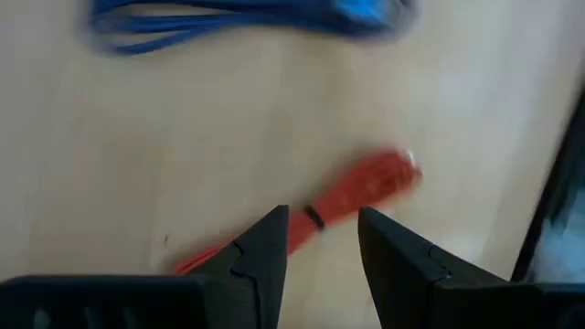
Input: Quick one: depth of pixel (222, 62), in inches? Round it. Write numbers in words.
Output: Six inches.
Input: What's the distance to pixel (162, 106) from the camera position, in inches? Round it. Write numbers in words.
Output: Five inches.
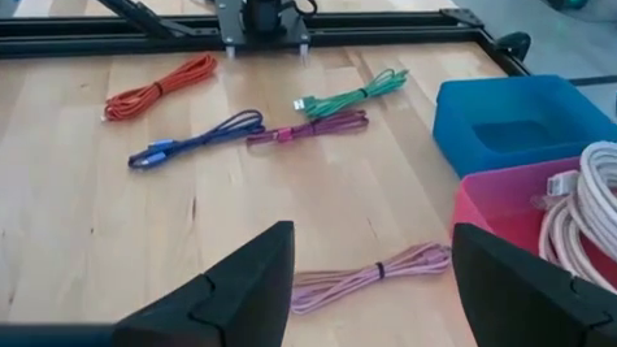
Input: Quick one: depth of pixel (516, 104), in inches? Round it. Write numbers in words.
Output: Twenty-one inches.
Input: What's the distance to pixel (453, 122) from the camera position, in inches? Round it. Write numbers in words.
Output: Eighteen inches.
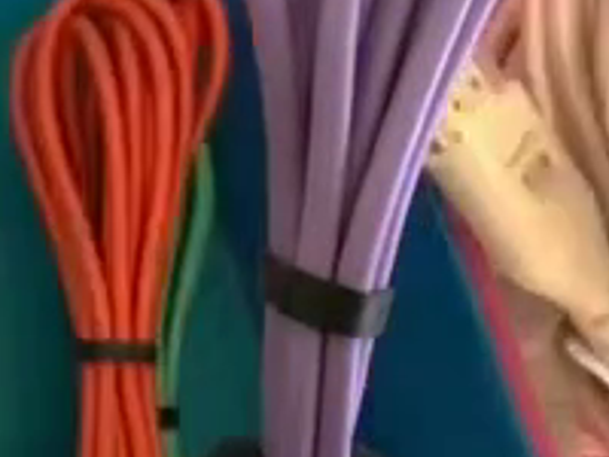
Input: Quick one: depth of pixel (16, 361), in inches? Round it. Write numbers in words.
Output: Seven inches.
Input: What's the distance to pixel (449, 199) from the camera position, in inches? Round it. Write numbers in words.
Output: Six inches.
